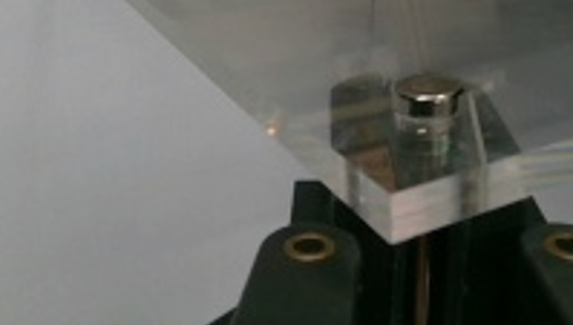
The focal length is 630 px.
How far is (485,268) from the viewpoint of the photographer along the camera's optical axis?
7.9 cm

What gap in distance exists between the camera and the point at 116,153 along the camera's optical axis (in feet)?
0.61

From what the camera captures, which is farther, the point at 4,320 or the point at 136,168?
the point at 136,168

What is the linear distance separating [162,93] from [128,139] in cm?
2.2

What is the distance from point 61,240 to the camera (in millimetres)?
167

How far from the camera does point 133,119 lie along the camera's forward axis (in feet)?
0.65

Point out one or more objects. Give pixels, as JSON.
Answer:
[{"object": "small silver corner stud", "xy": [427, 99]}]

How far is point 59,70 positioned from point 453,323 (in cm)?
16.6

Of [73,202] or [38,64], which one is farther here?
[38,64]

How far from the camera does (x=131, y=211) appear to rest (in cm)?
17.4

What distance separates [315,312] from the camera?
64mm

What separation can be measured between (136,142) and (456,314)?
0.13 meters

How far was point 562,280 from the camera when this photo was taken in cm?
6.7

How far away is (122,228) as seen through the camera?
17.0cm

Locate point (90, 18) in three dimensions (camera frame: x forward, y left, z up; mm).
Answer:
(226, 70, 52)

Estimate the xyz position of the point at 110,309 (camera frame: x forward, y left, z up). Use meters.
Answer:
(0.156, 0.041, -0.035)

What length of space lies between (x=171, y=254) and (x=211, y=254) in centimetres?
1.0
